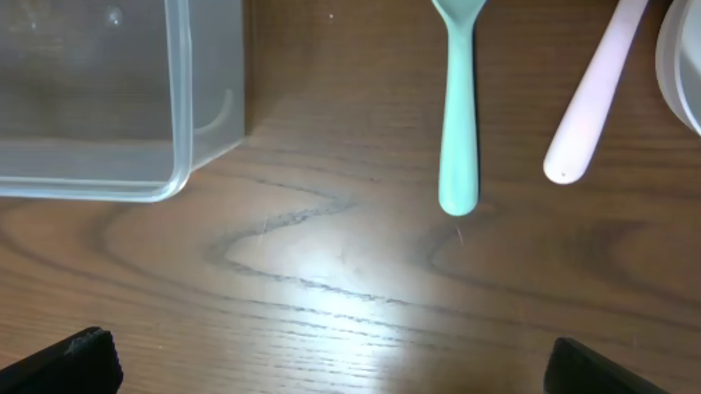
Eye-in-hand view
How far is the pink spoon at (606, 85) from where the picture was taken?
9 inches.
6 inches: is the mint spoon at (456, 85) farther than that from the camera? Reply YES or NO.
YES.
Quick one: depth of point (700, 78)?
9 inches.
